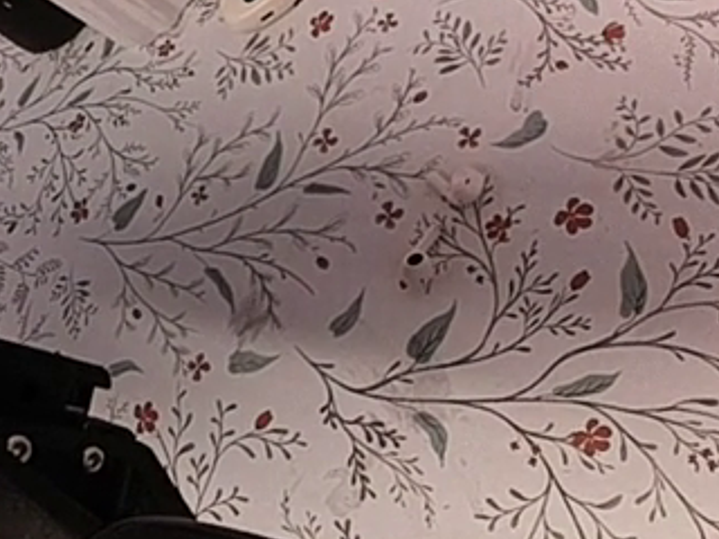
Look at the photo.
Given point x=7, y=196 and point x=290, y=288, the farther one from the lens is point x=7, y=196.
In terms of distance to the camera, between point x=459, y=140 and point x=117, y=165 the larger belongs to point x=117, y=165.
From the viewpoint of this photo, point x=221, y=315 is 41 cm away.
Point x=210, y=5 sits 49 cm from the camera.
The estimated depth of point x=95, y=180 from the camera is 50 cm.
Point x=95, y=180 and point x=459, y=140 are 26 cm apart.
